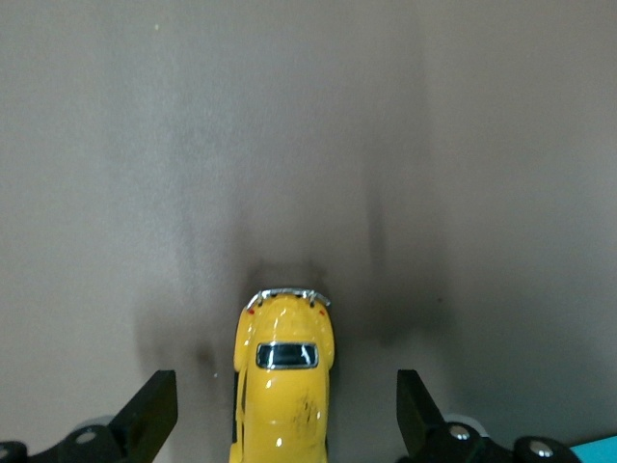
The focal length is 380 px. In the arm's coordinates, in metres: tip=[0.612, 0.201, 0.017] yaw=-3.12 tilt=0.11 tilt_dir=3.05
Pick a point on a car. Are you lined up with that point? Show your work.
Car: pixel (281, 375)
Going straight down, the gripper lands at: (288, 377)
Gap right in the image ≈ -0.004 m
Gap up in the image ≈ 0.008 m
Image right, in the arm's axes = (cos(yaw), sin(yaw)) = (cos(-3.12), sin(-3.12)) = (-1.000, -0.022)
Image up, in the arm's axes = (-sin(yaw), cos(yaw)) = (0.022, -1.000)
Move = gap right × image right + gap up × image up = -0.004 × (-1.000, -0.022) + 0.008 × (0.022, -1.000) = (0.004, -0.008) m
Target = tip + move = (0.612, 0.201) + (0.004, -0.008) = (0.616, 0.193) m
Distance to move = √(0.004² + (-0.008)²) = 0.009 m
Lined up (within 0.02 m)? 0.009 < 0.02, so yes
